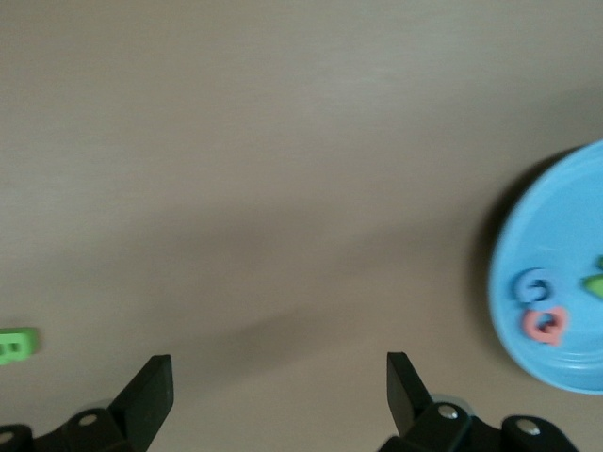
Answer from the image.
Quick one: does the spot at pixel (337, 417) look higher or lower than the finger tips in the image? lower
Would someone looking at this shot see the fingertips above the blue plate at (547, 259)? no
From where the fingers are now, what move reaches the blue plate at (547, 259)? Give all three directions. 19.9 centimetres right, then 2.2 centimetres up, then 11.4 centimetres forward
